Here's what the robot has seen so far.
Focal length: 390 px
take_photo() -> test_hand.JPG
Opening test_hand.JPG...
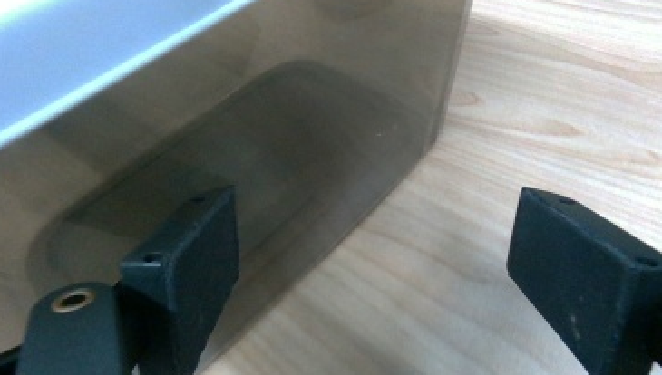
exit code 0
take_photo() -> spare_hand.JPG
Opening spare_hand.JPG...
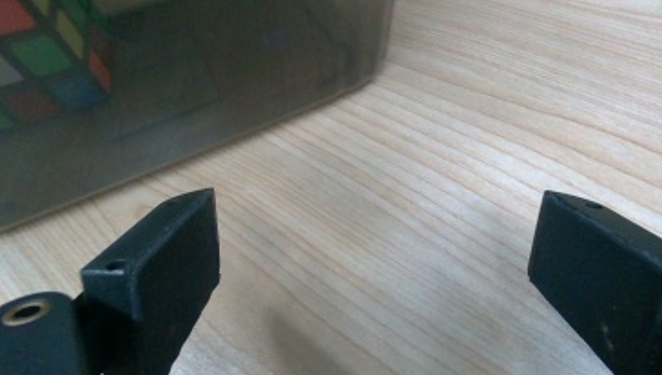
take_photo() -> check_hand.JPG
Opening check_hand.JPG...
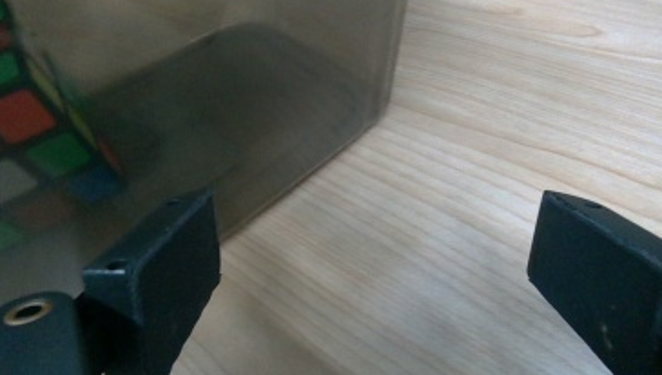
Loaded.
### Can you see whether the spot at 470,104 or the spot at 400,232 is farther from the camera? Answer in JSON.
{"answer": "spot at 470,104"}

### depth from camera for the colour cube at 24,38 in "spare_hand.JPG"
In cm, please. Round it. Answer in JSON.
{"answer_cm": 10}

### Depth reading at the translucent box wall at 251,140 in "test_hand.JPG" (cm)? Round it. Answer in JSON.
{"answer_cm": 9}

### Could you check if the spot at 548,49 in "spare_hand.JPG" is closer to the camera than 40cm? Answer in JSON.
{"answer": true}

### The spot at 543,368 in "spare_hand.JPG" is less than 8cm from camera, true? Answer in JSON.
{"answer": false}

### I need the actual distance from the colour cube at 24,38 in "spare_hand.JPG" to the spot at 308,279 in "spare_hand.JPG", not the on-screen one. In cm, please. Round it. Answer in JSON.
{"answer_cm": 10}

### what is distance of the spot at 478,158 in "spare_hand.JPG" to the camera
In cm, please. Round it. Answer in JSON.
{"answer_cm": 14}

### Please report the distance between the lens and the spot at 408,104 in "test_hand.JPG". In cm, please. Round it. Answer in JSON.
{"answer_cm": 15}

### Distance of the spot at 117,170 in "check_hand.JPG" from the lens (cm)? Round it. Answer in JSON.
{"answer_cm": 10}

